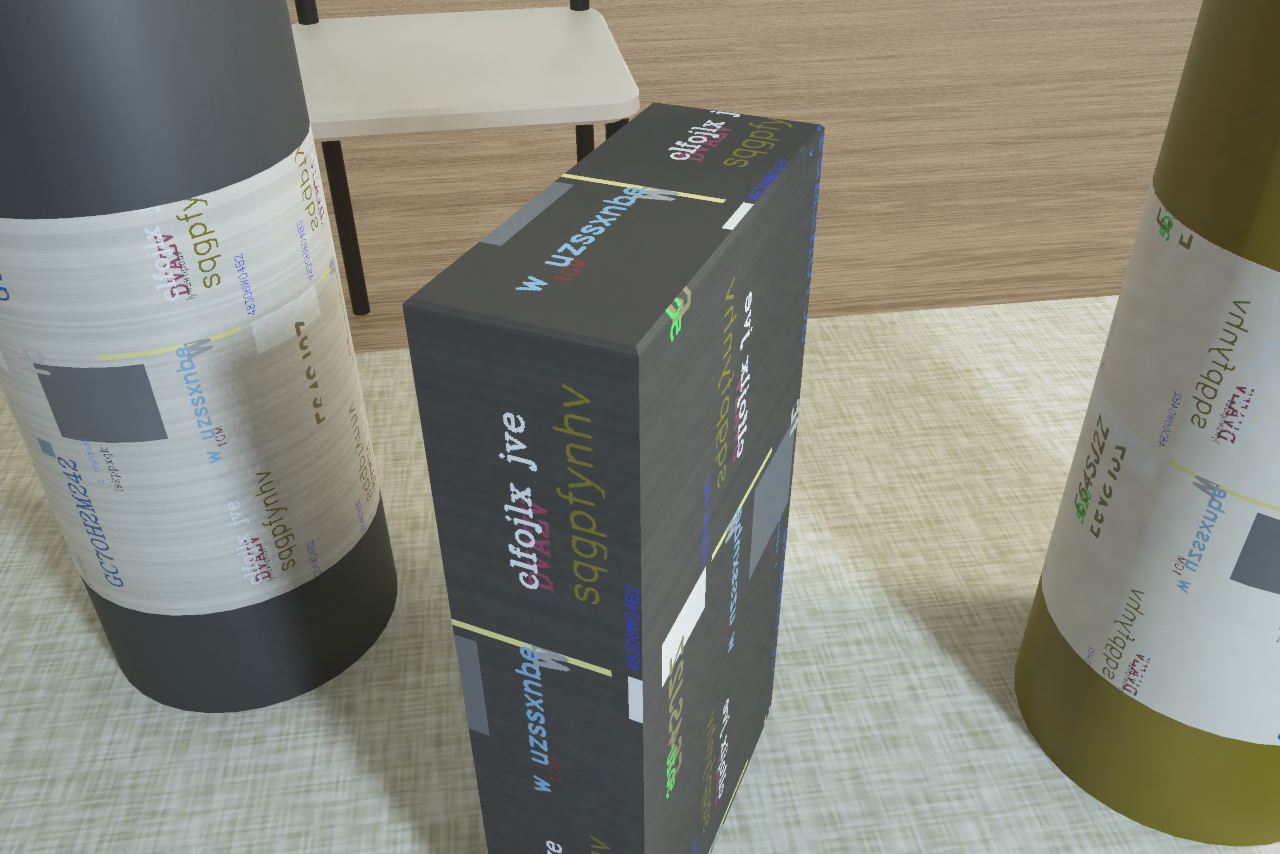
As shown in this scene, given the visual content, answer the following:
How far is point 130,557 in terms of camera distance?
0.910 ft

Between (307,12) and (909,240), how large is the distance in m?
1.09

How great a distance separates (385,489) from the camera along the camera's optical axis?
0.40 m

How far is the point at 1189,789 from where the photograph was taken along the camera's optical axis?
26.6 cm

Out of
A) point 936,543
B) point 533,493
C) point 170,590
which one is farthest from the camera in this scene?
point 936,543

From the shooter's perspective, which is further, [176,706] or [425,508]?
[425,508]

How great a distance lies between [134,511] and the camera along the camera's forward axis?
26.7 centimetres

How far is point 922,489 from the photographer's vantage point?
15.47 inches

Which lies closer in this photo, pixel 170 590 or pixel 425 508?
pixel 170 590

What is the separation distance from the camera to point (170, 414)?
25.3 centimetres

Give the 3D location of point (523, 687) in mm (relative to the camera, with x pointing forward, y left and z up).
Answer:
(192, 21, -47)

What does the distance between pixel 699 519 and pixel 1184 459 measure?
113mm

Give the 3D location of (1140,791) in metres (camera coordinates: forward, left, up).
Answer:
(0.274, -0.128, -0.093)

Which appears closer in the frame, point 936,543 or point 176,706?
point 176,706

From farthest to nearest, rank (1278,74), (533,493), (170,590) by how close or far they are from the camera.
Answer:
1. (170,590)
2. (1278,74)
3. (533,493)

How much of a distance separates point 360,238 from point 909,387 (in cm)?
169.6

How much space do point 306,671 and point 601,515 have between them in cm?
18.8

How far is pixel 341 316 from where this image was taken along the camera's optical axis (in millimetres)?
288

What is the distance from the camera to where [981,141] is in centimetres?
235.9

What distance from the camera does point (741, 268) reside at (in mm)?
177

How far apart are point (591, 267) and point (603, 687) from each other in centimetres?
7.2

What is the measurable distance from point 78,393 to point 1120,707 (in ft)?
0.86

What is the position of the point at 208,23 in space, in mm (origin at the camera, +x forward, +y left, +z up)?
(219, 88, 82)
